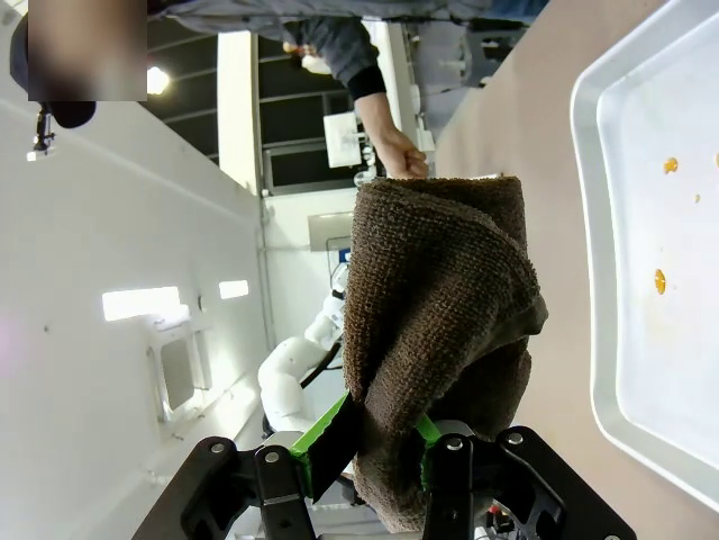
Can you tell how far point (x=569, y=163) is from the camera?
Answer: 17.0in
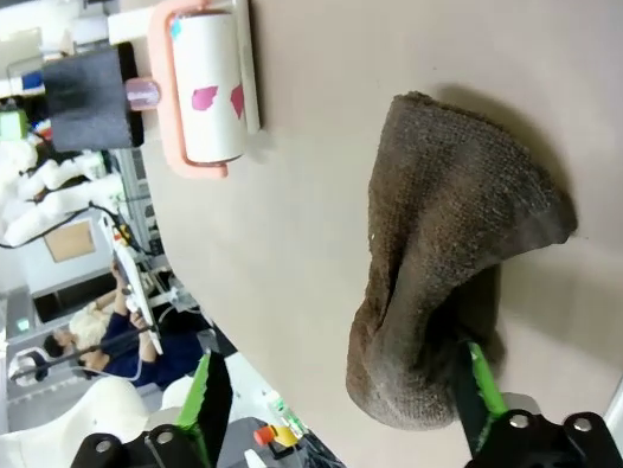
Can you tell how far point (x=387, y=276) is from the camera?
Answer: 7.0in
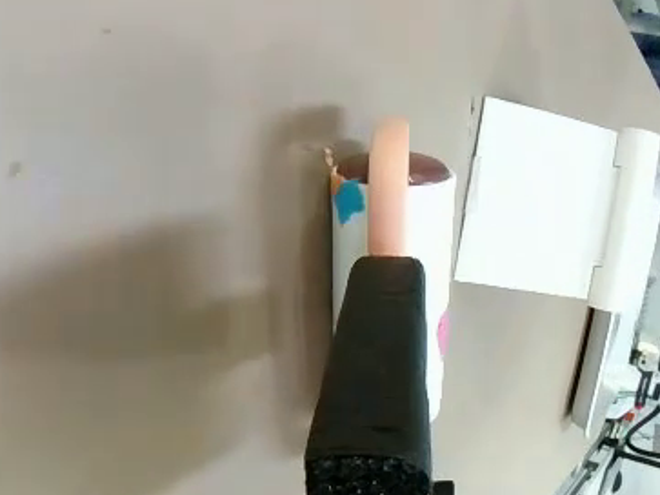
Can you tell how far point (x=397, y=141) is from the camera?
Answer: 7.0in
